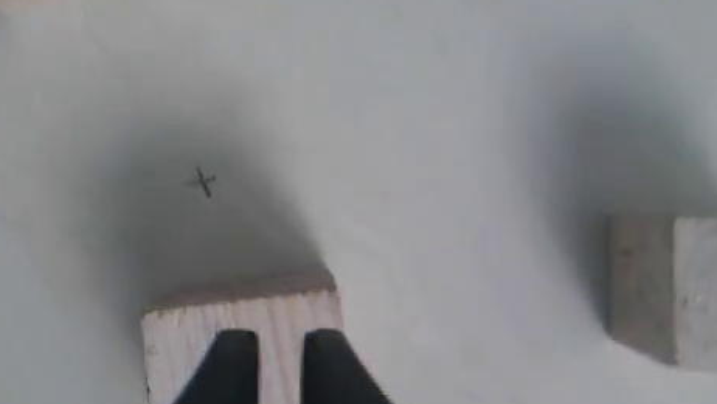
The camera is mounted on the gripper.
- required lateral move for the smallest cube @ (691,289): Right.
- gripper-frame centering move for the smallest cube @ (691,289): Right 0.10 m, down 0.02 m.
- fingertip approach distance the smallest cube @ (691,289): 0.07 m.
